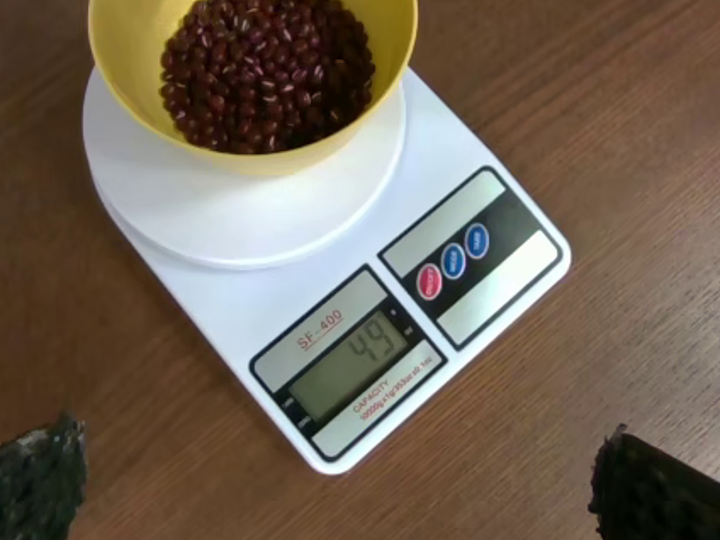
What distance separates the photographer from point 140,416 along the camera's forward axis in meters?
0.248

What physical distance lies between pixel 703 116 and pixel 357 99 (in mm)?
189

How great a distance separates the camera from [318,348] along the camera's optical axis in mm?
237

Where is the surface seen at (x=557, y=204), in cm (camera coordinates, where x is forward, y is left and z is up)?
(27.5, -9.8, 3.2)

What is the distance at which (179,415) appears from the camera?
9.78 inches

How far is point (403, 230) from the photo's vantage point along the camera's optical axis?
24.7 cm

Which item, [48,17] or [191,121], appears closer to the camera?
[191,121]

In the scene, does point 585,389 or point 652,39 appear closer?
point 585,389

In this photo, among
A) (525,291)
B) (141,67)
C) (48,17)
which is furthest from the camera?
(48,17)

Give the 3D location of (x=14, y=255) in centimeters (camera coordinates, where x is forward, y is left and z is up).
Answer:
(26.1, 16.7, 0.7)

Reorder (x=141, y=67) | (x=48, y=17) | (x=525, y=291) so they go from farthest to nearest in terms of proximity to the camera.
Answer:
1. (x=48, y=17)
2. (x=525, y=291)
3. (x=141, y=67)

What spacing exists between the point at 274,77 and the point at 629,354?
205mm

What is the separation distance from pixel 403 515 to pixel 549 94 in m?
0.219

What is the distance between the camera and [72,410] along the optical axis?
24.7 cm

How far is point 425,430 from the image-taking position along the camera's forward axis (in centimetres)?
25.1

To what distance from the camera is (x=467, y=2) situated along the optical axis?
29.8 centimetres

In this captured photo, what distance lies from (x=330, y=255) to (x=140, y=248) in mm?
84

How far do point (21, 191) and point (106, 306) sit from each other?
75 mm

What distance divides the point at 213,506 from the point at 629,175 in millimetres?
254

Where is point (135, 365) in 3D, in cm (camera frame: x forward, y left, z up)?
(25.2, 10.4, -4.4)

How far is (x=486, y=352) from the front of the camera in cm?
25.9

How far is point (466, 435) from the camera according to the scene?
0.251 m
